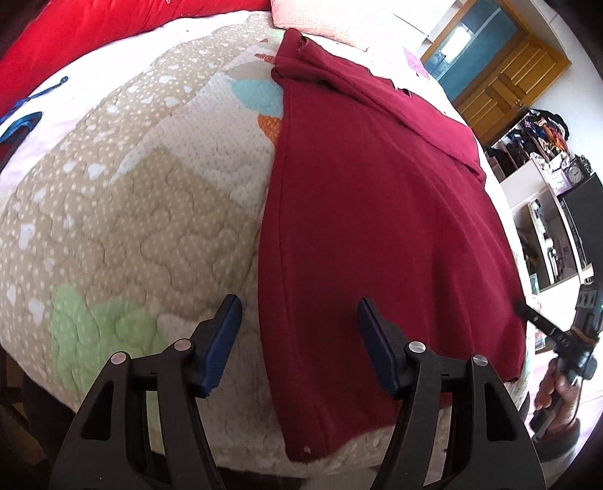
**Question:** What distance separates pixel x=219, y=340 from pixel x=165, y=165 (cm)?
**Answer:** 10.6

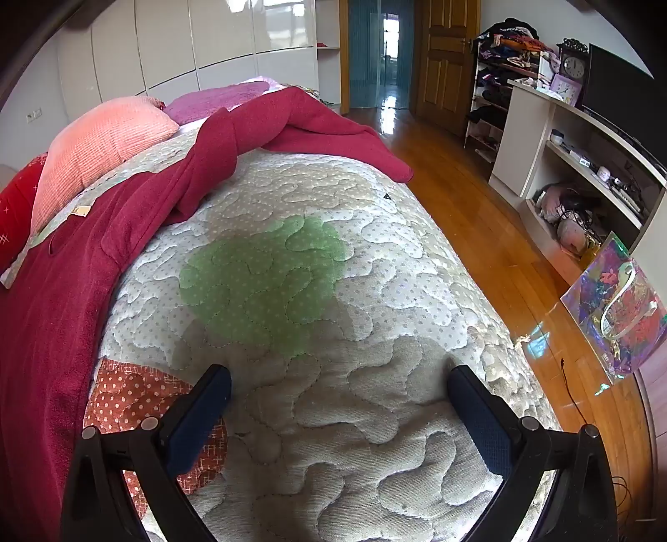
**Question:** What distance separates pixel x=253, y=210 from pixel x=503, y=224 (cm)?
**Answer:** 121.3

